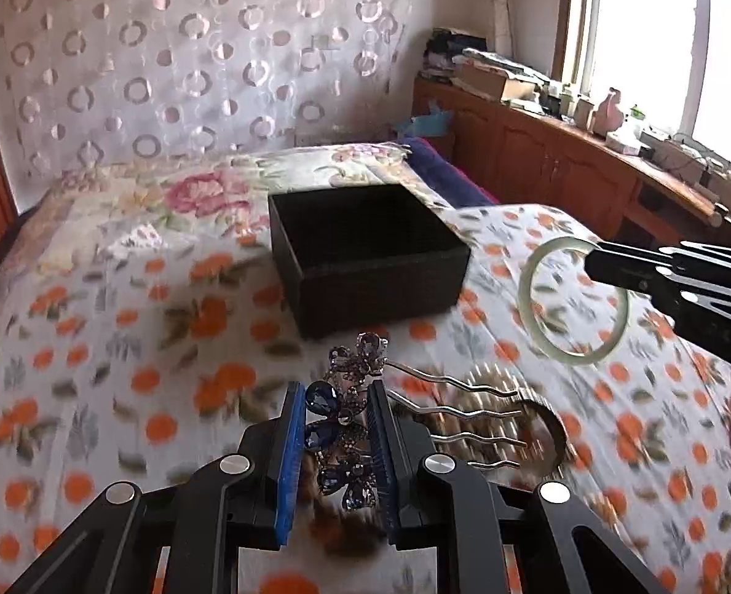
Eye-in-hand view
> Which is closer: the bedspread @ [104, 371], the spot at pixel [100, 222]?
The bedspread @ [104, 371], I think.
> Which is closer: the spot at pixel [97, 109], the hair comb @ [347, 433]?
The hair comb @ [347, 433], I think.
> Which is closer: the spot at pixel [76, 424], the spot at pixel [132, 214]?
The spot at pixel [76, 424], I think.
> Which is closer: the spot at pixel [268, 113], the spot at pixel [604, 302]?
The spot at pixel [604, 302], I think.
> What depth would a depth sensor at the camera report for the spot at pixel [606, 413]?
Around 22.6 cm.
